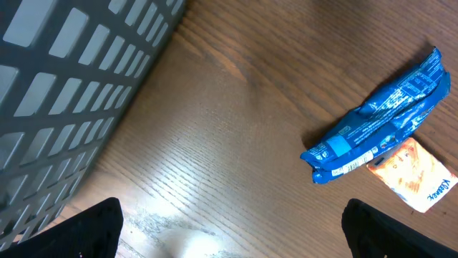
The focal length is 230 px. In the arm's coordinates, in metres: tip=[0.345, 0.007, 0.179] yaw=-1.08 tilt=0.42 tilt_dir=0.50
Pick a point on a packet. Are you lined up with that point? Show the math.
Packet: at (376, 126)
Spot straight below the gripper: (230, 151)
Error right in the picture ≈ 0.159 m
Error up in the picture ≈ 0.033 m
Picture right, in the arm's axes = (cos(yaw), sin(yaw)) = (cos(-1.08), sin(-1.08)) = (0.471, -0.882)
Picture up, in the arm's axes = (-sin(yaw), cos(yaw)) = (0.882, 0.471)
Move = error right * picture right + error up * picture up = 0.159 * (0.471, -0.882) + 0.033 * (0.882, 0.471) = (0.104, -0.125) m
Goal = tip + move = (0.345, 0.007) + (0.104, -0.125) = (0.449, -0.118) m
Length of the move = sqrt(0.104^2 + (-0.125)^2) = 0.163 m
Lined up (within 0.02 m)? 0.163 >= 0.02, so no
